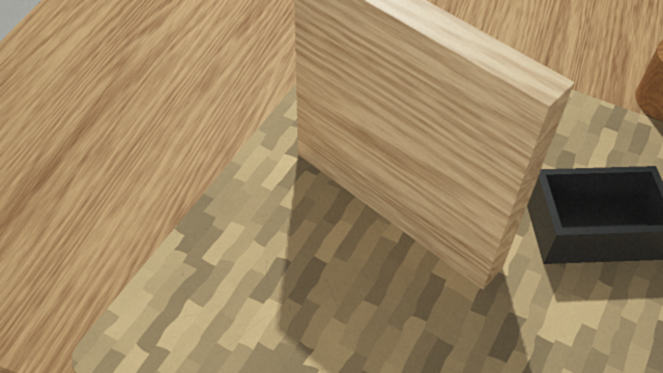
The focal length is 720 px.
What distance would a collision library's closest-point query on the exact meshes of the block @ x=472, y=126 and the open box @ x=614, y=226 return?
29 mm.

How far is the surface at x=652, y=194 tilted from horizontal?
90 degrees.

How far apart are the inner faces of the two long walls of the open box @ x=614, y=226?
47 mm.

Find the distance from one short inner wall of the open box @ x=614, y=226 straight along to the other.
77 mm.

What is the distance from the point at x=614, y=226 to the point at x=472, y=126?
185 mm.

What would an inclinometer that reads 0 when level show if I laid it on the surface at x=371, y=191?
90 degrees.

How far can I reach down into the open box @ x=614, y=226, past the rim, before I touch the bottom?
31 mm.

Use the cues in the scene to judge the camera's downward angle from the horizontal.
51 degrees.

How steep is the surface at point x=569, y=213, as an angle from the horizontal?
0 degrees.

